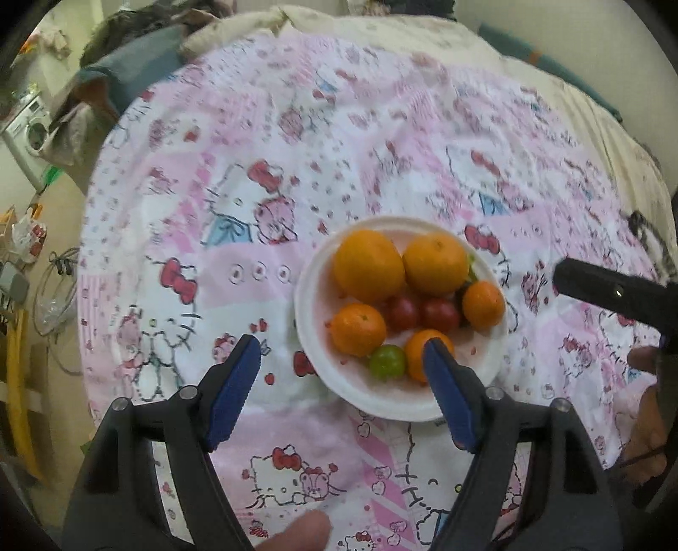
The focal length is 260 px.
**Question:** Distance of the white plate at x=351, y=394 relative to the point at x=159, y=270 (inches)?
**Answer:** 7.9 inches

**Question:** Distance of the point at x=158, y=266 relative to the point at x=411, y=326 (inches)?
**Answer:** 9.4 inches

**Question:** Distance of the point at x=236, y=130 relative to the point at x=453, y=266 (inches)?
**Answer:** 13.8 inches

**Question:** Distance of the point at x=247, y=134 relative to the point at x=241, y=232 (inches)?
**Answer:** 7.6 inches

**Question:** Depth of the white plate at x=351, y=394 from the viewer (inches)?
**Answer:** 6.9 inches

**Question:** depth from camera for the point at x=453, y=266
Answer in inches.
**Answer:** 8.3 inches

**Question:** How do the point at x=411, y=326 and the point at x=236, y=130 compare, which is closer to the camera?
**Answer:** the point at x=411, y=326

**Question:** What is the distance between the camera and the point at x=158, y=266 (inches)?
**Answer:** 8.0 inches

